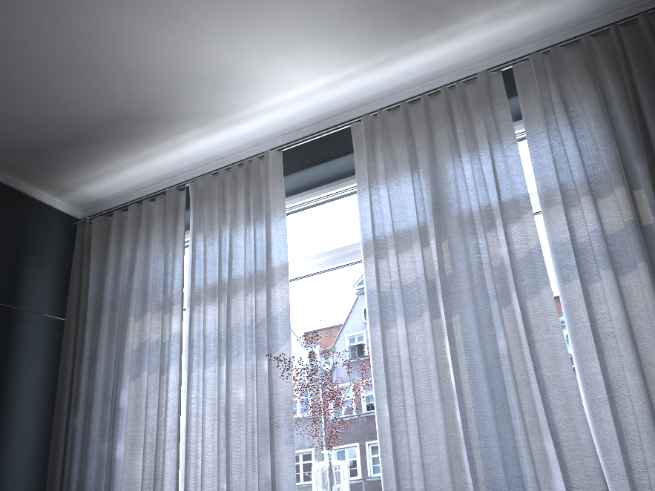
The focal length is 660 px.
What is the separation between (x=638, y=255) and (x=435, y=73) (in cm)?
153

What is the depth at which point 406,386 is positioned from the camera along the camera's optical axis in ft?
9.53

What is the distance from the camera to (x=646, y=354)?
243cm

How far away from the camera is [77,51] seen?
10.8 feet

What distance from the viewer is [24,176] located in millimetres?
4280

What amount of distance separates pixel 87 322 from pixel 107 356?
0.31m

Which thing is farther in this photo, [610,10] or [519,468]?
[610,10]

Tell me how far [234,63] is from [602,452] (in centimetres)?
249

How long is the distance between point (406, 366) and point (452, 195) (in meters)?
0.84

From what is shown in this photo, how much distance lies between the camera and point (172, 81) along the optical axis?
3521mm

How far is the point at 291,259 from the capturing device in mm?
3954

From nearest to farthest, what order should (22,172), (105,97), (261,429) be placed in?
(261,429)
(105,97)
(22,172)

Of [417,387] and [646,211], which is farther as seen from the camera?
[417,387]

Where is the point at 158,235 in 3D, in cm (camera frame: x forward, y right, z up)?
(402, -102, 6)

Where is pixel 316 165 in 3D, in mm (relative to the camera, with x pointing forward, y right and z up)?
(3836, -64, 465)

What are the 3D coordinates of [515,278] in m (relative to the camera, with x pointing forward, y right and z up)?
(2.77, 0.80, -0.14)

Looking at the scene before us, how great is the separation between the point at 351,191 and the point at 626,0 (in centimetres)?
174

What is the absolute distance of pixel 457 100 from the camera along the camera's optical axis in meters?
3.29

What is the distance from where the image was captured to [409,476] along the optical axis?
272cm

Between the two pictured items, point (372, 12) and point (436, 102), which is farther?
point (436, 102)

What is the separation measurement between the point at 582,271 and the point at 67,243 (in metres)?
3.42

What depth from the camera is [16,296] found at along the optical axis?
411cm

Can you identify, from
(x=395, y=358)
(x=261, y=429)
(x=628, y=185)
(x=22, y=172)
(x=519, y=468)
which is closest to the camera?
(x=519, y=468)
